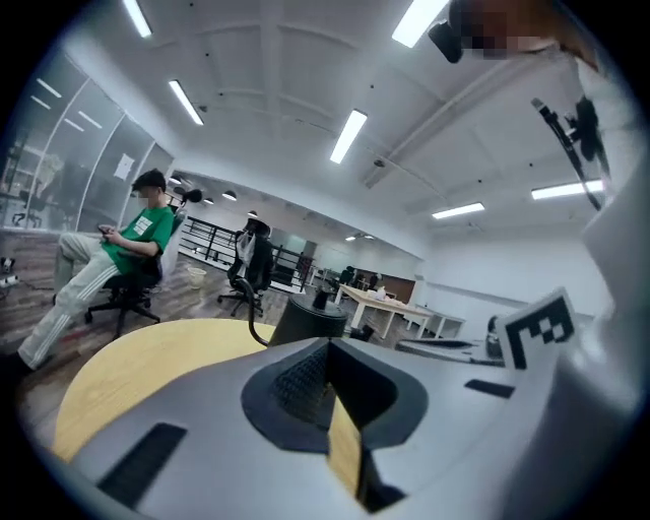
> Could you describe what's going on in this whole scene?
A pale gripper reaches over a rounded, light wood-coloured table, with a dark kettle-like object just beyond it. On the left, someone in a green T-shirt and light trousers with side stripes sits in an office chair. Behind are more chairs, tables, glass panels and a white ceiling with bright strip lights.
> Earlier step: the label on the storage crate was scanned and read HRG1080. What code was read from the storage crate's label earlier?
HRG1080
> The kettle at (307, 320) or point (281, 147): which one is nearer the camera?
kettle at (307, 320)
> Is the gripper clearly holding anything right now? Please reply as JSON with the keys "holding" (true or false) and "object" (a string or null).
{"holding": false, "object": null}
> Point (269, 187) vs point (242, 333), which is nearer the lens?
point (242, 333)
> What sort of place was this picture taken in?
A large, open indoor workspace
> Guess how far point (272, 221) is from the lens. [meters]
5.37
